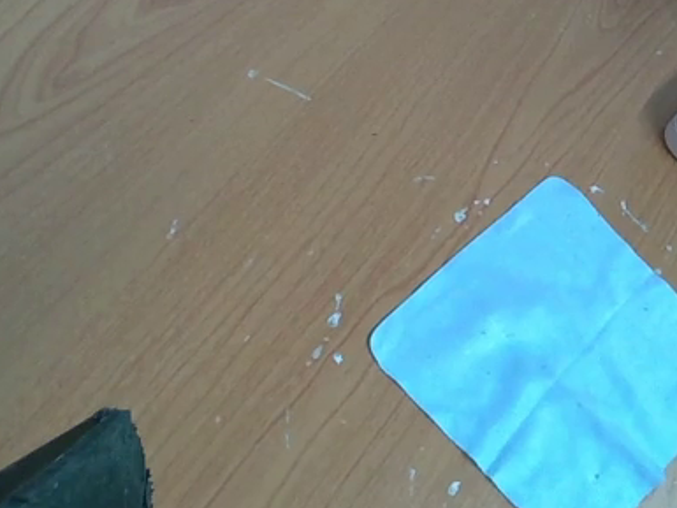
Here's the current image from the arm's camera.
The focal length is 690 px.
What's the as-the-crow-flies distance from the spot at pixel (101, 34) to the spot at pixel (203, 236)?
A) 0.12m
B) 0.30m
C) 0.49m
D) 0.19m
A
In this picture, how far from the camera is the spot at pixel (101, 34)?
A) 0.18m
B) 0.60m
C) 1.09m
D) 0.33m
D
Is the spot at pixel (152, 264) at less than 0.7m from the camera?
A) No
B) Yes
B
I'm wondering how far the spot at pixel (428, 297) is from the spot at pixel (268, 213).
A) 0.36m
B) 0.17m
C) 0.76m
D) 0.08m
D
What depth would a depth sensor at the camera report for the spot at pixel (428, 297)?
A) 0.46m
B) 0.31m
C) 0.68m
B
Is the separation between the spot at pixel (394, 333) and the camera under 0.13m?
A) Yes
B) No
B
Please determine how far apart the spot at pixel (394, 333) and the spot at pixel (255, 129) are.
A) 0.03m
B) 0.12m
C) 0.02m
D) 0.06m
B
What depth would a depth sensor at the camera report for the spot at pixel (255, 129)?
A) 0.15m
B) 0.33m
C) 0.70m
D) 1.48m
B
